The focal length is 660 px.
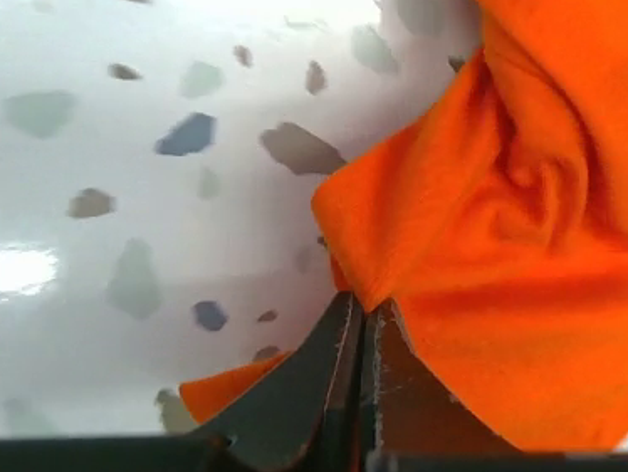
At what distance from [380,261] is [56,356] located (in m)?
0.087

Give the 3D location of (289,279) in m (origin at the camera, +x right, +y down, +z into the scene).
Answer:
(-0.006, 0.012, 0.188)

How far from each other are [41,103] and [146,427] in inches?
3.53

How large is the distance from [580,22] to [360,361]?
0.412 feet

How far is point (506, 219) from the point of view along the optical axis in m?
0.186

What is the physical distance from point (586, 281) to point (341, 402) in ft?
0.469

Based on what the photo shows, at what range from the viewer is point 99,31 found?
0.164 meters

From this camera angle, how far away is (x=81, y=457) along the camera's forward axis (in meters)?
0.036

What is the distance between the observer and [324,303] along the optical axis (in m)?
0.192

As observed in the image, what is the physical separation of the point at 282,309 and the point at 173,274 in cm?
3.1

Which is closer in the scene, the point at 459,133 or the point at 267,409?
the point at 267,409

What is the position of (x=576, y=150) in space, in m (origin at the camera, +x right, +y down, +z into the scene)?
(0.077, -0.025, 0.182)

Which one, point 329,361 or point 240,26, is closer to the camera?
point 329,361

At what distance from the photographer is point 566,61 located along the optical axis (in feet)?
0.575

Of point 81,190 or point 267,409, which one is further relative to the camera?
point 81,190

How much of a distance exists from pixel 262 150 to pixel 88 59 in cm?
4.7

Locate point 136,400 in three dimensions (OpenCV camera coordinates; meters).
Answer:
(-0.047, 0.044, 0.186)

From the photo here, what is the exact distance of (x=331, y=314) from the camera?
0.131 meters

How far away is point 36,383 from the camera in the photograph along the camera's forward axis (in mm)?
180

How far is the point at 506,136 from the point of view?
18.4cm

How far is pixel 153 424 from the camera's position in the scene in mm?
189
